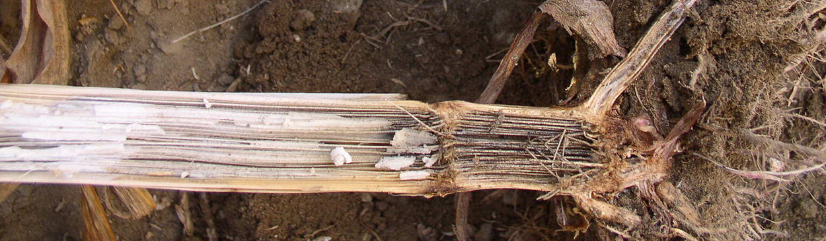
* **camera depth of the twig on soil seen at (511, 59) (cm):** 16.2
* **the surface at (424, 49) camera range (cm):** 18.9
* **depth reading for the surface at (45, 193) (cm):** 19.0
* **the twig on soil seen at (511, 59) ↔ the surface at (424, 49) distance (cm):** 3.5
* **depth to the surface at (688, 186) (cm):** 15.7
* **sensor-to-surface at (497, 144) distance (cm):** 15.2
* **true distance the surface at (497, 144) to the surface at (688, 186) (cm):** 4.7
